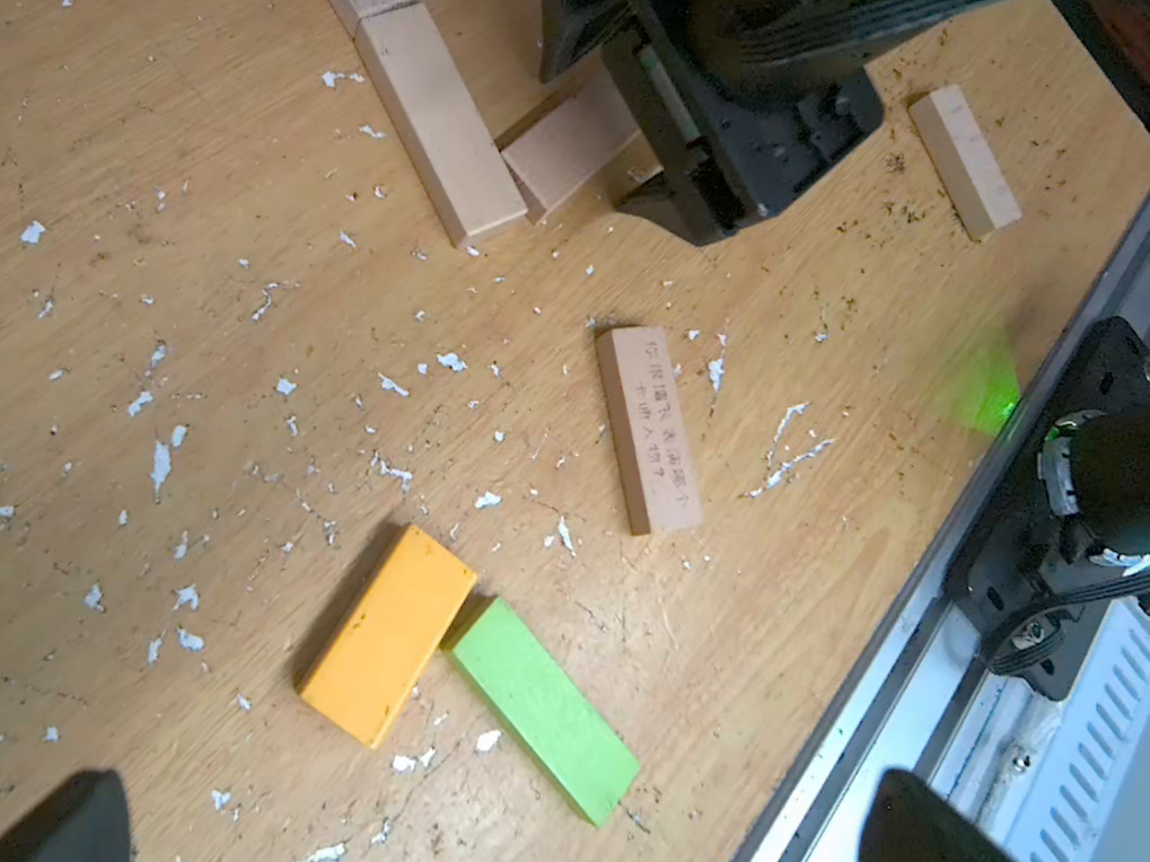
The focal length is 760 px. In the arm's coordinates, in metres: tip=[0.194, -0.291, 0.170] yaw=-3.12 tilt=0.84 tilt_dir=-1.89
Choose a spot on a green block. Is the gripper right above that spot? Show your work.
Green block: pixel (500, 657)
Spot straight below the gripper: (302, 709)
Offset right in the picture ≈ 0.064 m
Offset up in the picture ≈ 0.014 m
Picture right, in the arm's axes = (cos(yaw), sin(yaw)) = (cos(-3.12), sin(-3.12)) = (-1.000, -0.022)
Picture up, in the arm's axes = (-sin(yaw), cos(yaw)) = (0.022, -1.000)
Move = offset right × picture right + offset up × picture up = 0.064 × (-1.000, -0.022) + 0.014 × (0.022, -1.000) = (-0.064, -0.015) m
Goal = tip + move = (0.194, -0.291) + (-0.064, -0.015) = (0.130, -0.306) m
Length of the move = √((-0.064)² + (-0.015)²) = 0.066 m
Lined up (within 0.02 m)? 0.066 ≥ 0.02, so no
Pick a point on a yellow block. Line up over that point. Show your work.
Yellow block: pixel (365, 675)
Spot straight below the gripper: (302, 709)
Offset right in the picture ≈ 0.018 m
Offset up in the picture ≈ 0.010 m
Picture right, in the arm's axes = (cos(yaw), sin(yaw)) = (cos(-3.12), sin(-3.12)) = (-1.000, -0.022)
Picture up, in the arm's axes = (-sin(yaw), cos(yaw)) = (0.022, -1.000)
Move = offset right × picture right + offset up × picture up = 0.018 × (-1.000, -0.022) + 0.010 × (0.022, -1.000) = (-0.018, -0.010) m
Goal = tip + move = (0.194, -0.291) + (-0.018, -0.010) = (0.176, -0.301) m
Length of the move = √((-0.018)² + (-0.010)²) = 0.021 m
Lined up before the move (within 0.02 m)? 0.021 ≥ 0.02, so no
